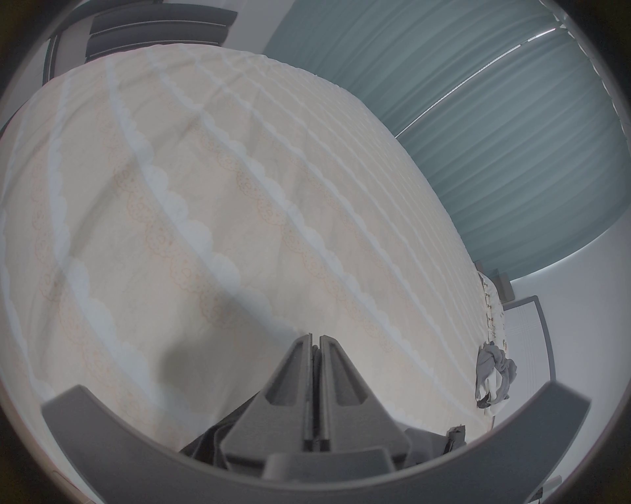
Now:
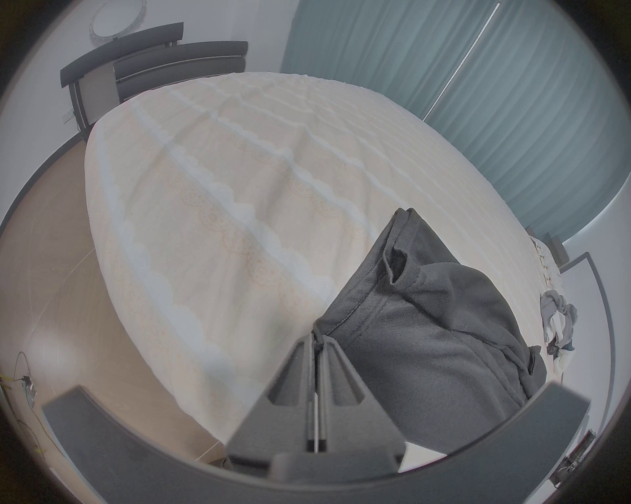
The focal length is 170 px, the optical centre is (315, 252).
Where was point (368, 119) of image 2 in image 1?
[309, 124]
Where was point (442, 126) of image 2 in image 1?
[414, 146]
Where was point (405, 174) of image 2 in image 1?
[319, 237]
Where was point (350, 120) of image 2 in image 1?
[270, 123]
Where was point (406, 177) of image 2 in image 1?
[316, 247]
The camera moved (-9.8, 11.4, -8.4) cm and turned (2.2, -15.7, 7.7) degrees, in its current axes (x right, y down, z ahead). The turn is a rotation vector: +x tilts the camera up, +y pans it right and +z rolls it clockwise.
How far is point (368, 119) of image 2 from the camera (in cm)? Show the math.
In image 1: (309, 124)
Lens distortion: too large to triangulate
Estimated depth ≈ 33.8 cm
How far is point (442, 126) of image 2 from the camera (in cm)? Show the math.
In image 1: (414, 146)
Lens distortion: too large to triangulate
Estimated depth ≈ 91.8 cm
